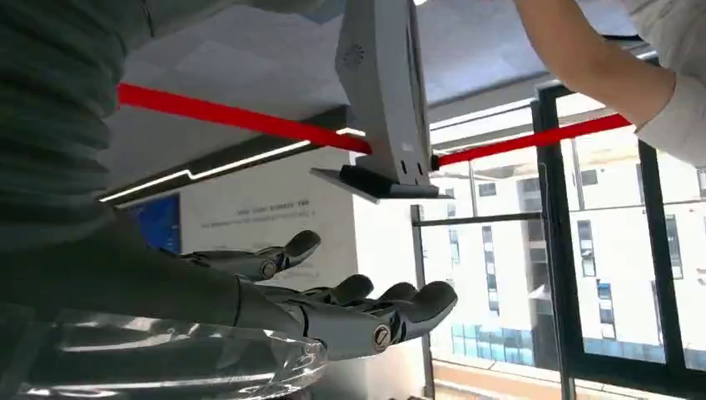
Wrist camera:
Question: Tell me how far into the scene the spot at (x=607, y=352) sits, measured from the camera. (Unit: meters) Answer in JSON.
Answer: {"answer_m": 2.80}

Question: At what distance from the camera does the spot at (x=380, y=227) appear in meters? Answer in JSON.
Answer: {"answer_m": 3.51}

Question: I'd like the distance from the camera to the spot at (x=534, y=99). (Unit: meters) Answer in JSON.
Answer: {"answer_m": 3.02}

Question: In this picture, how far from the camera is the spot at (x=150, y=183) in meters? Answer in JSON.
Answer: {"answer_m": 5.83}

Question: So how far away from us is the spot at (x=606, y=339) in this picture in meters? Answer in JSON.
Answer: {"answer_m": 2.80}

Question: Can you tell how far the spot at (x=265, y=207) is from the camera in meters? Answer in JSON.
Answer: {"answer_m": 4.02}

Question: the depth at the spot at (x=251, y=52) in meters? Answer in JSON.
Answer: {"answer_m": 2.16}

